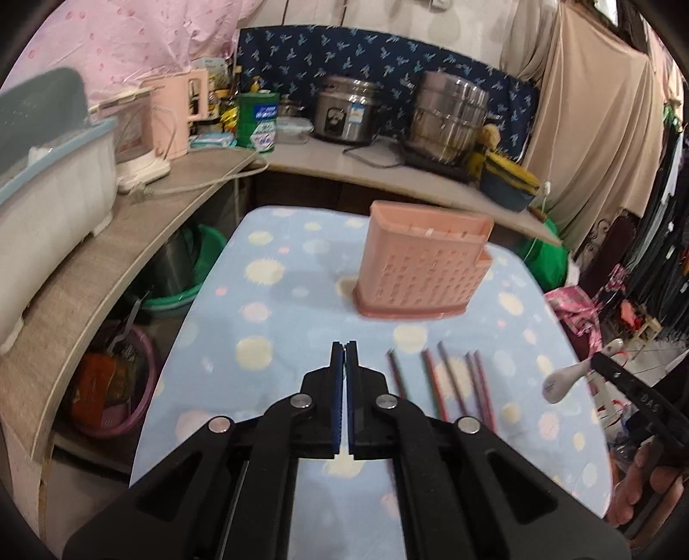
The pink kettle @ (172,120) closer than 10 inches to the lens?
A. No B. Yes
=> A
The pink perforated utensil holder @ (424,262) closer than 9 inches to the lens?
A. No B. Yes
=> A
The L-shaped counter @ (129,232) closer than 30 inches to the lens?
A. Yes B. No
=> A
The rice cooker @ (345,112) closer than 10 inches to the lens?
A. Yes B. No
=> B
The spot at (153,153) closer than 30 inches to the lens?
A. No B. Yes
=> B
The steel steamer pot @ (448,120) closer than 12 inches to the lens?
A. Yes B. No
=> B
